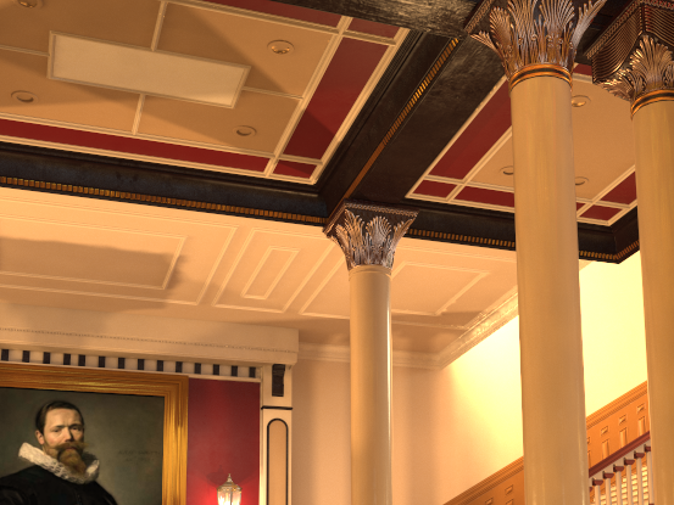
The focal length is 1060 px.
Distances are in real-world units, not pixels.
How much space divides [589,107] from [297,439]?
271 inches

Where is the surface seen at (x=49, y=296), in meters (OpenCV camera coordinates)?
(-3.23, 0.53, 12.51)

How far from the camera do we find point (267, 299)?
12634 millimetres

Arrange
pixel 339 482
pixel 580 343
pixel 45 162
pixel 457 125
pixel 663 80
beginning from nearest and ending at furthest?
pixel 580 343 → pixel 663 80 → pixel 457 125 → pixel 45 162 → pixel 339 482

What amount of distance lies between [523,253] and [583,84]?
8.26ft

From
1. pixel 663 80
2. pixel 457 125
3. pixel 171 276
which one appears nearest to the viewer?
pixel 663 80

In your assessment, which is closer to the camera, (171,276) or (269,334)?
(171,276)

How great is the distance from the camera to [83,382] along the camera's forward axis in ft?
42.5

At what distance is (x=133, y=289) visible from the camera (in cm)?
1229

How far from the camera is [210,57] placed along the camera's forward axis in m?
7.80

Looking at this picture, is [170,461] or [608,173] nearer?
[608,173]

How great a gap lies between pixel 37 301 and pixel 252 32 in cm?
621

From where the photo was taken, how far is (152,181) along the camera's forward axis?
9275mm

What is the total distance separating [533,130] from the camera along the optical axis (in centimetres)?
616

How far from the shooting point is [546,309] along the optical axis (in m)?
5.74

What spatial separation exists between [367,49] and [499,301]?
5.59 metres

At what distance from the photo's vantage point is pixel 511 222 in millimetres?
10116

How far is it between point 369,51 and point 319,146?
140 cm

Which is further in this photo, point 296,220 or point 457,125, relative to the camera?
point 296,220

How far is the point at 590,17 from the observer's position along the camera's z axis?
643cm

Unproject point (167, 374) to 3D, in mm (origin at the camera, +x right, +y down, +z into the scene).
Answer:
(-2072, 1505, 13311)

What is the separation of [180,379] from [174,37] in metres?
6.50

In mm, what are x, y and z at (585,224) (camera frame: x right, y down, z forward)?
(2372, -277, 10265)
